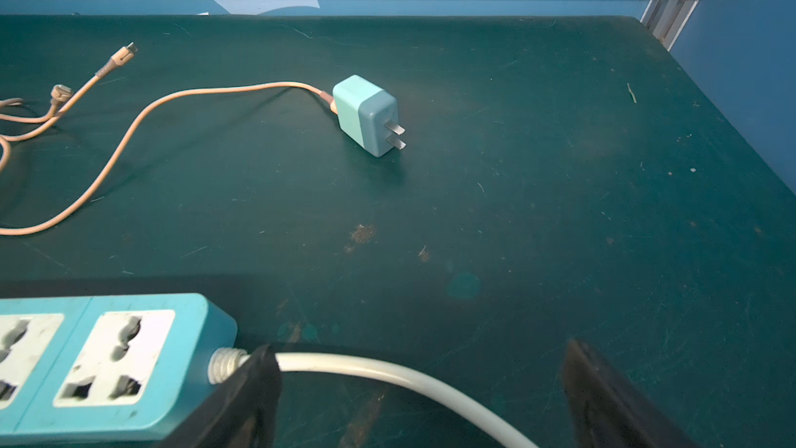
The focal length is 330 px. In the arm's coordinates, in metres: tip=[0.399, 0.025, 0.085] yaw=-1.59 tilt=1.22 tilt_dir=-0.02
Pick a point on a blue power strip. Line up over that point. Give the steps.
Blue power strip: pixel (75, 362)
Going straight down, the gripper lands at: (414, 418)
Error right in the image ≈ -0.140 m
Error up in the image ≈ 0.011 m
Image right, in the arm's axes = (cos(yaw), sin(yaw)) = (cos(-1.59), sin(-1.59)) = (-0.019, -1.000)
Image up, in the arm's axes = (-sin(yaw), cos(yaw)) = (1.000, -0.019)
Move = error right × image right + error up × image up = -0.140 × (-0.019, -1.000) + 0.011 × (1.000, -0.019) = (0.014, 0.140) m
Goal = tip + move = (0.399, 0.025) + (0.014, 0.140) = (0.413, 0.165) m
Distance to move = √(0.014² + 0.140²) = 0.141 m
Lined up before the move (within 0.02 m)? 0.141 ≥ 0.02, so no
